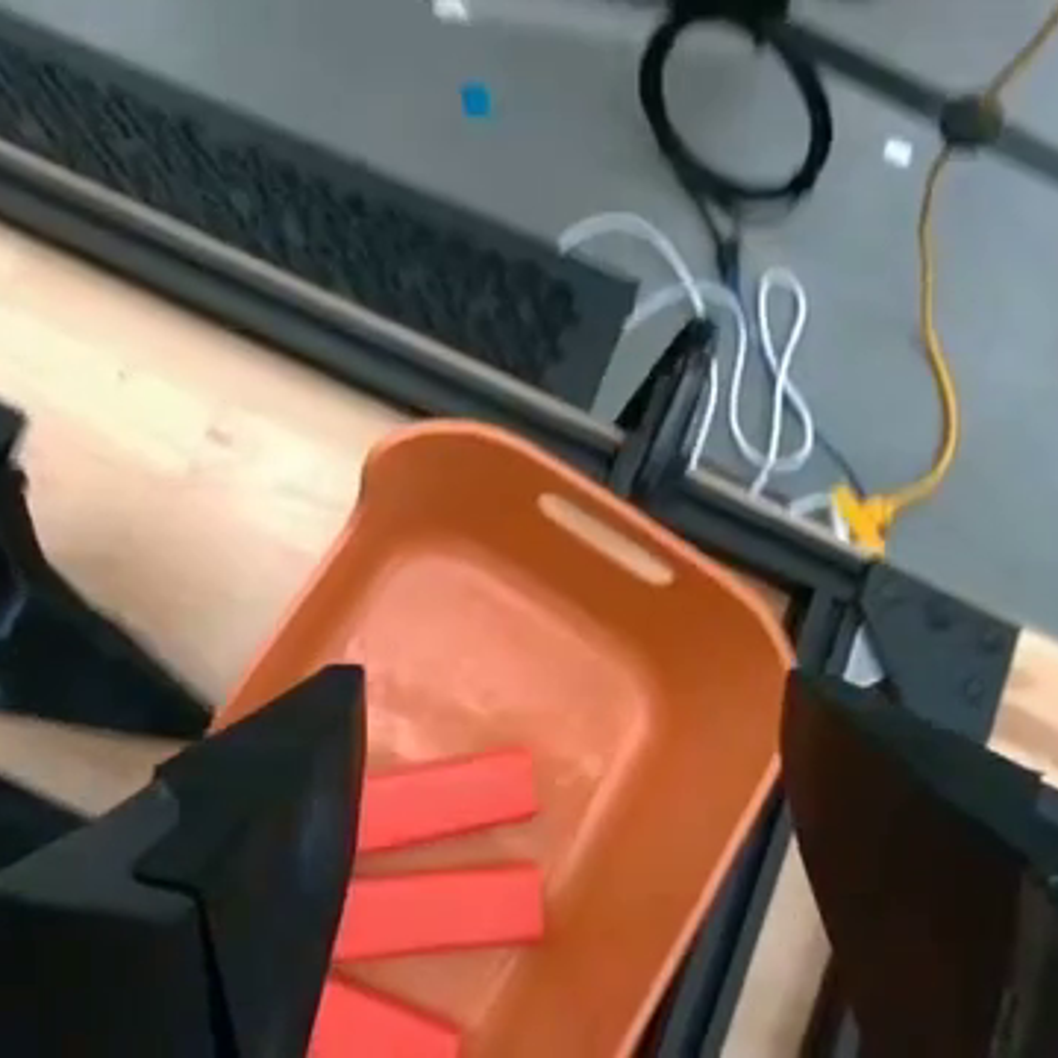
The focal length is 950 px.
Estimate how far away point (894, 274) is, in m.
1.412
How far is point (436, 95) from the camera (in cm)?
138.3
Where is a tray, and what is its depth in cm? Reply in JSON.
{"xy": [565, 721], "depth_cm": 33.4}
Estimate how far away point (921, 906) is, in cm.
7.5
